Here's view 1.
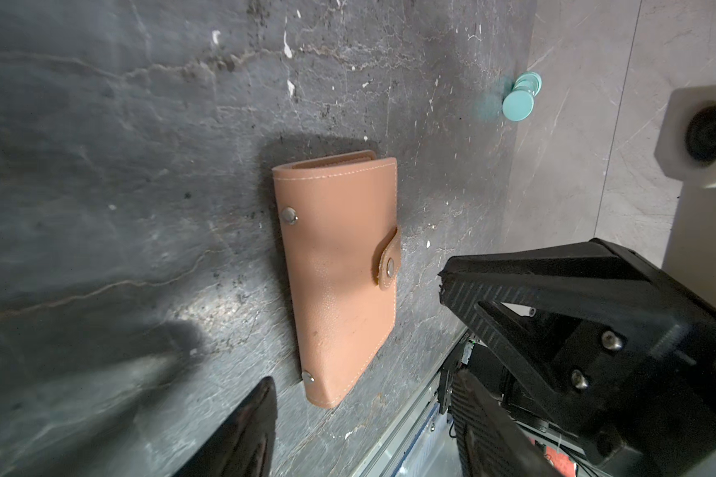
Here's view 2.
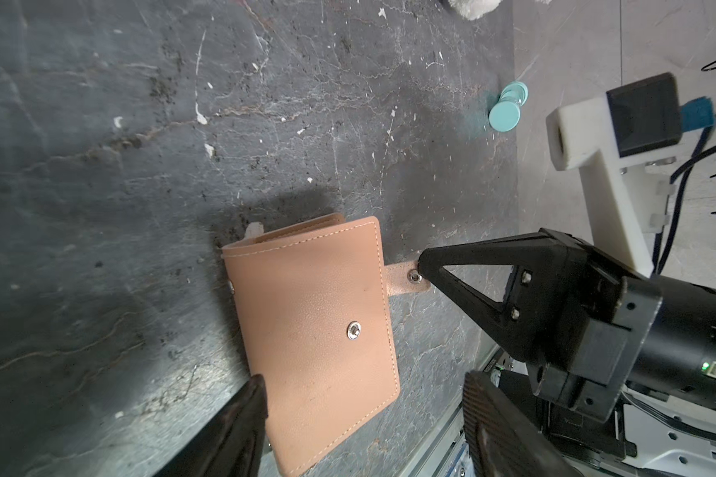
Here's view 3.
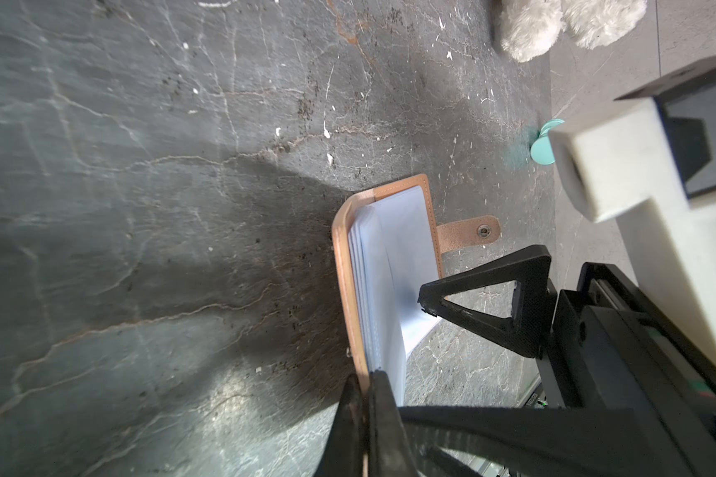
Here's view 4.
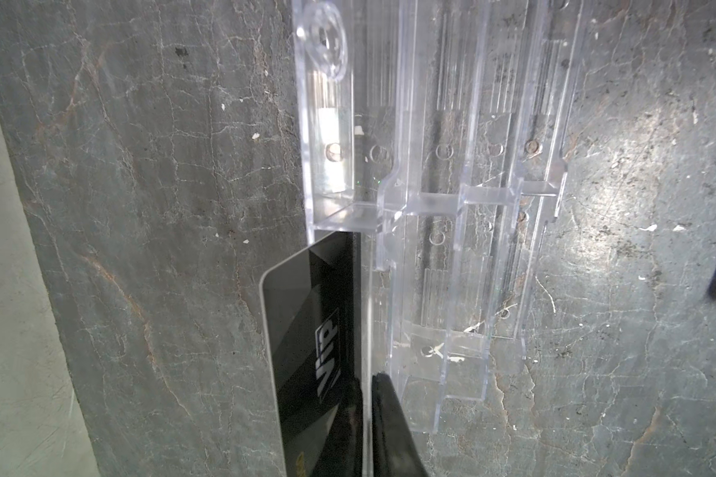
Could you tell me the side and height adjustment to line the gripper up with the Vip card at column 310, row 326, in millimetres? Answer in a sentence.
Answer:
Lining the jaws up with the Vip card at column 310, row 326 requires a translation of 17 mm left and 24 mm up.
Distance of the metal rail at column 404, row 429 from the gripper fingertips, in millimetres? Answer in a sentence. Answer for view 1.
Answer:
Measured at the fingertips, my distance to the metal rail at column 404, row 429 is 242 mm.
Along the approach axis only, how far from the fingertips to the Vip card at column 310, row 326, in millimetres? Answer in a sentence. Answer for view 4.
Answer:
Depth-wise, along the approach, the Vip card at column 310, row 326 lies in front of the fingers by 6 mm.
